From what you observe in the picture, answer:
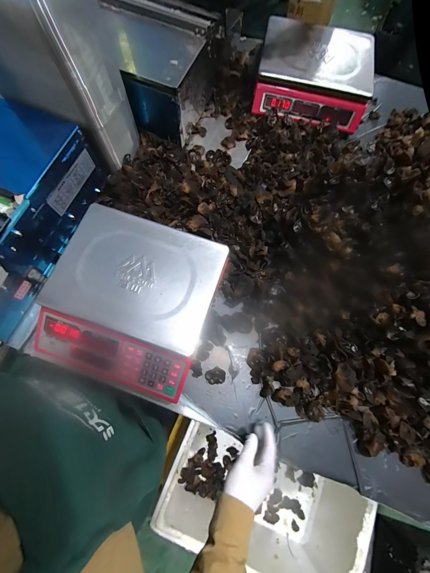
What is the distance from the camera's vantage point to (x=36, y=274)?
48.7 centimetres

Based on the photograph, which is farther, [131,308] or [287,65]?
[287,65]

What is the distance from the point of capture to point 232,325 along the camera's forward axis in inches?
21.37

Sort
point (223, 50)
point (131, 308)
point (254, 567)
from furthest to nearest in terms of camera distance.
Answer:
point (223, 50)
point (254, 567)
point (131, 308)

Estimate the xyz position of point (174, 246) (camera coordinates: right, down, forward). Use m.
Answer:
(-0.077, -0.077, 0.471)

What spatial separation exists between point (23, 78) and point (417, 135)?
2.301 feet

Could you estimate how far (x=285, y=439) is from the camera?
48.5cm

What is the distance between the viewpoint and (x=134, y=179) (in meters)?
0.564

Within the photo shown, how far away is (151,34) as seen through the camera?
557 mm

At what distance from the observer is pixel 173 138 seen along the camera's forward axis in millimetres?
623

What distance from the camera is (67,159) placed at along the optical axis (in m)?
0.468

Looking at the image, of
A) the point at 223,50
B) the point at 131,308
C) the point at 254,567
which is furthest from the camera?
the point at 223,50

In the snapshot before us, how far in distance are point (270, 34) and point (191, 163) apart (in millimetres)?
411

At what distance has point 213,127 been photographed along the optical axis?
704 millimetres

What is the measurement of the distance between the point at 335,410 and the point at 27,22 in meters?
0.799

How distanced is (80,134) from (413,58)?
2014 mm

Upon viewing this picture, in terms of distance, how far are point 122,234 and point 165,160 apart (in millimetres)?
265

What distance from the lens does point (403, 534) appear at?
106.9 centimetres

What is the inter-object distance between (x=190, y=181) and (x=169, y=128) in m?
0.138

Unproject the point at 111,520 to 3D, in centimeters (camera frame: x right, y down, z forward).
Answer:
(-8.8, 20.0, 20.9)

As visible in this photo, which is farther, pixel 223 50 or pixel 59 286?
pixel 223 50

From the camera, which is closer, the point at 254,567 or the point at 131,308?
the point at 131,308

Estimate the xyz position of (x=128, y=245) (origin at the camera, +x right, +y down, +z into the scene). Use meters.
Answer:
(-0.166, -0.077, 0.467)
